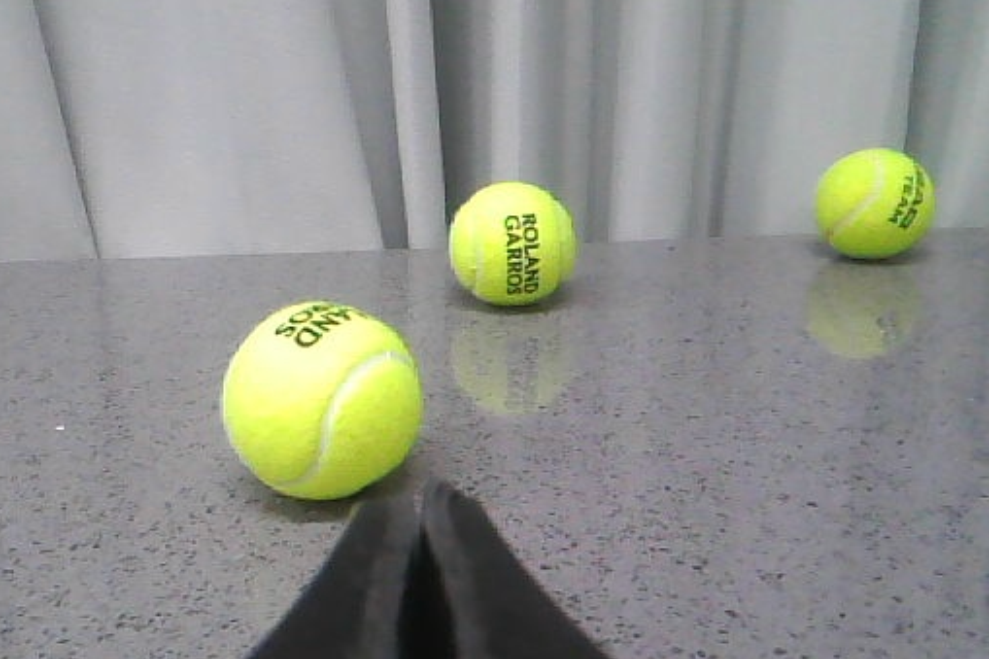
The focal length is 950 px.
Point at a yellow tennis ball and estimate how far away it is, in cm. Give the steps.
Position in the image: (321, 397)
Edges: (238, 454), (403, 344)
Apparent size = sqrt((403 - 238)^2 + (454 - 344)^2) = 198 px
Actual size ≈ 6.6 cm
Depth = focal length * actual size / apparent size = 950 * 6.6 / 198 = 31.7 cm
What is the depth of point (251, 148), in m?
0.639
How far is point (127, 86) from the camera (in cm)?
62.9
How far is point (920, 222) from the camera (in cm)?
55.3
